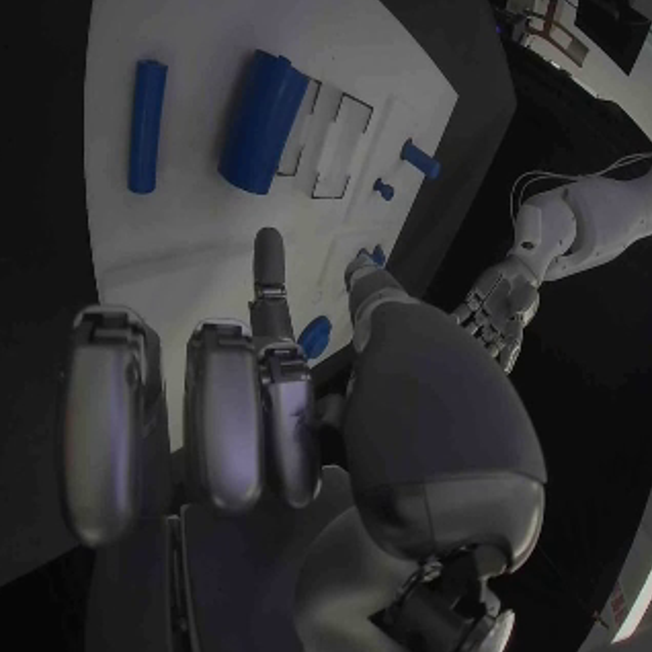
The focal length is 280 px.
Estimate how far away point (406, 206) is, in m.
0.364
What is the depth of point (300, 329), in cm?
33.9
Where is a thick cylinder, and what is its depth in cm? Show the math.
Pixel: (261, 121)
Edges: (236, 185), (284, 58)
Span in the image = sqrt((284 - 236)**2 + (185 - 58)**2) = 136 px
Physical span ~ 6.0 cm
Depth = focal length * physical span / span in the image = 280 * 6.0 / 136 = 12.4 cm
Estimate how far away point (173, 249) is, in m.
0.159
